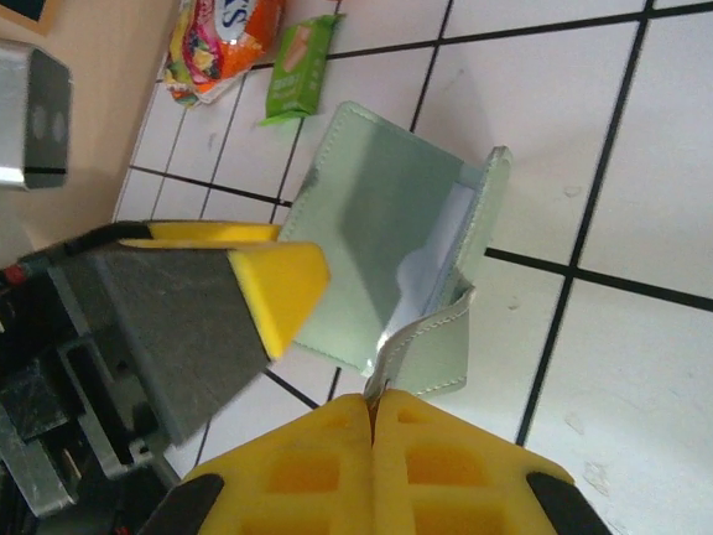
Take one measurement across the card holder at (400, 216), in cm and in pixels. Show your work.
Physical size ≈ 9.8 cm
Edge pixels: (355, 367), (421, 140)
Size in pixels = √((421 - 355)² + (367 - 140)²) = 236 px
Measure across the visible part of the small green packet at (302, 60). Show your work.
Physical size ≈ 6.7 cm
Edge pixels: (287, 119), (314, 18)
Size in pixels = √((314 - 287)² + (119 - 18)²) = 105 px
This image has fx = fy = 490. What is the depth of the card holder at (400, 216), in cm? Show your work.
Depth = focal length · physical size / size in pixels = 490 · 9.8 / 236 = 20.3 cm
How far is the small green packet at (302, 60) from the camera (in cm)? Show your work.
Depth = focal length · physical size / size in pixels = 490 · 6.7 / 105 = 31.3 cm
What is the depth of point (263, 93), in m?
0.37
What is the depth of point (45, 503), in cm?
12.7
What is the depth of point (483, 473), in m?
0.07
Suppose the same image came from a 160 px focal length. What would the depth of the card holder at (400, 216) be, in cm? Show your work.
Depth = focal length · physical size / size in pixels = 160 · 9.8 / 236 = 6.6 cm
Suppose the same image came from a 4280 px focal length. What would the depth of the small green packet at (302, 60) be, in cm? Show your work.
Depth = focal length · physical size / size in pixels = 4280 · 6.7 / 105 = 273.1 cm
